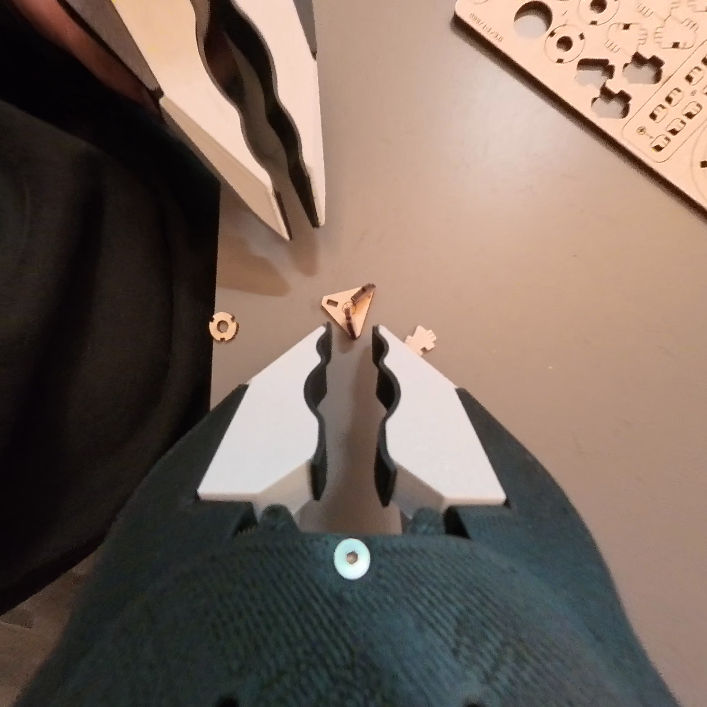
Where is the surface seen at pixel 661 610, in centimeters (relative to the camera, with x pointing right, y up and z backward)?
(15.5, -12.9, -14.9)

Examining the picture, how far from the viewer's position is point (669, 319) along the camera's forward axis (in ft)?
0.474

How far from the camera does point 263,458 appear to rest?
0.071m

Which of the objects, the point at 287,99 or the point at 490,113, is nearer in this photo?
the point at 287,99

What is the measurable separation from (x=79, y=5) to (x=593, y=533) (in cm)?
29.7

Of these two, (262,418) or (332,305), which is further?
(332,305)

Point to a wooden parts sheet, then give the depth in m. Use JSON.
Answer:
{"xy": [612, 76], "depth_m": 0.143}

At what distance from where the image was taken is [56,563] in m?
0.184

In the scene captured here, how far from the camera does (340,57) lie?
16.3cm

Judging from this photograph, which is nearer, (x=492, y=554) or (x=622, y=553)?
(x=492, y=554)

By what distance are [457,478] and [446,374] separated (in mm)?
100

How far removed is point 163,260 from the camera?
0.182m

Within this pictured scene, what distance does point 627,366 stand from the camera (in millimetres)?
148

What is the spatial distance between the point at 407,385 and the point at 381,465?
0.028m

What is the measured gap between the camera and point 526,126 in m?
0.151

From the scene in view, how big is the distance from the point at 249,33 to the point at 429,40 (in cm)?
9.8

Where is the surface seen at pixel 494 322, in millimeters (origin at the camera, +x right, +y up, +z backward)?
(75, 16, -157)

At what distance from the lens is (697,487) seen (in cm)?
14.5
